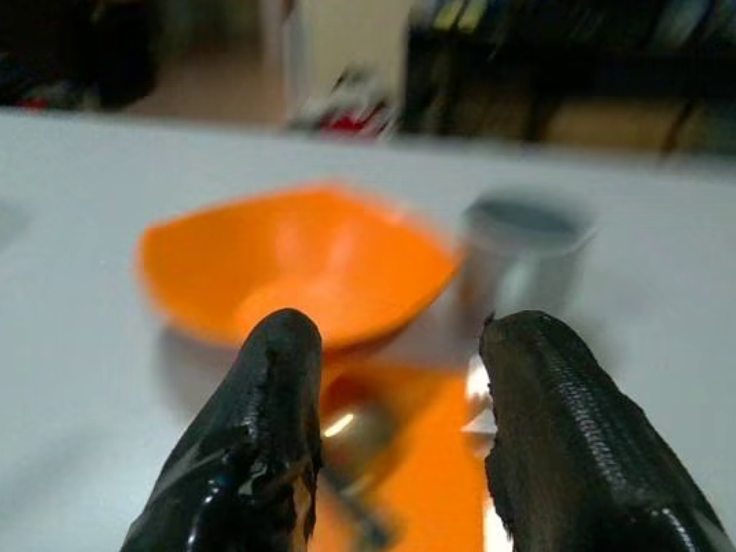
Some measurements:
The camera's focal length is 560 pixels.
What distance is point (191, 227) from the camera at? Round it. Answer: ~14 inches
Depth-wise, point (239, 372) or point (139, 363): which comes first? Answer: point (239, 372)
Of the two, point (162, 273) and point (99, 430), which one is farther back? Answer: point (162, 273)
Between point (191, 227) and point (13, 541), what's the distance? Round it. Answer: ~7 inches
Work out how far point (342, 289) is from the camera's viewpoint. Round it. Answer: ~14 inches
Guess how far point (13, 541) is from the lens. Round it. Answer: ~9 inches
